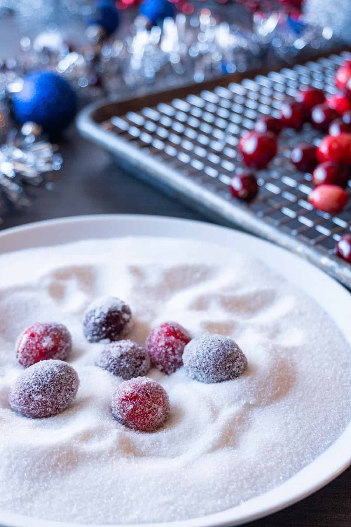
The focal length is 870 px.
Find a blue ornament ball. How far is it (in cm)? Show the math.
Location: (45, 102)
Edge pixels: (18, 92), (75, 113)
Size in pixels = √((75 - 18)² + (113 - 92)²) = 61 px
Real size ≈ 3.0 cm
Distance = focal length × real size / size in pixels = 870 × 3.0 / 61 = 42.8 cm
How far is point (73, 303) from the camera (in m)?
0.288
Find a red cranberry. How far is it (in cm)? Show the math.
Location: (44, 389)
Edge pixels: (11, 405), (77, 374)
Size in pixels = √((77 - 11)² + (405 - 374)²) = 73 px
Real size ≈ 2.0 cm
Distance = focal length × real size / size in pixels = 870 × 2.0 / 73 = 23.8 cm
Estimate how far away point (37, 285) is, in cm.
29.1
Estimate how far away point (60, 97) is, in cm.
42.2
